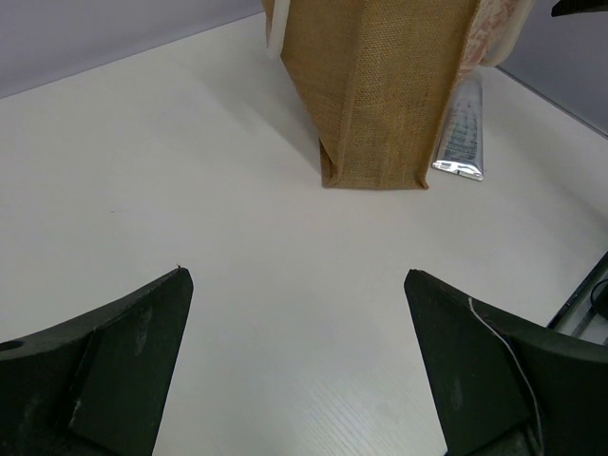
How far does the hand have to reach forward to get level with the canvas bag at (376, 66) (cm)? Return JSON.
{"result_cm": 29.7}
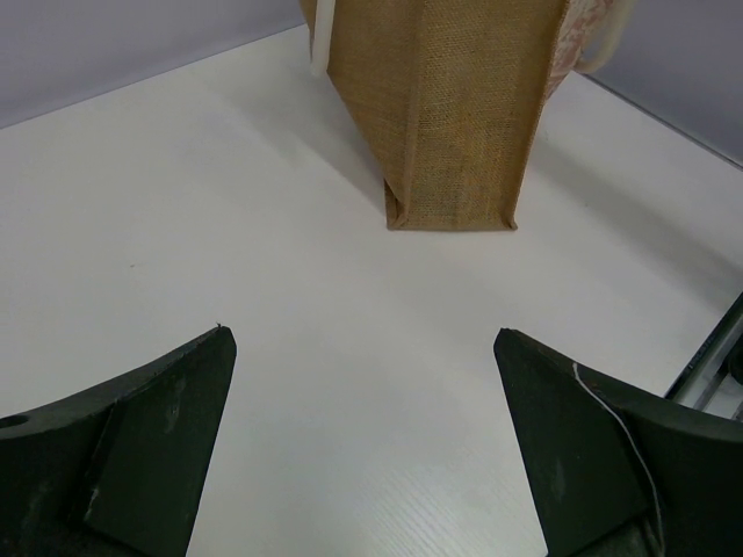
How far does the hand have to reach forward to get level with the canvas bag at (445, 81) (cm)? Return JSON.
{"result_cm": 29.9}
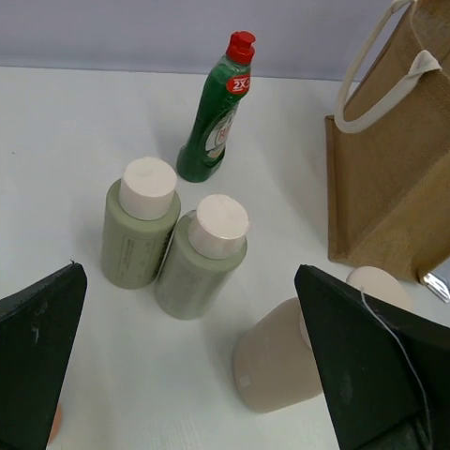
How far does the hand have to reach forward to get level with the bottle at (201, 157) (cm)? Return JSON.
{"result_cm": 30.9}
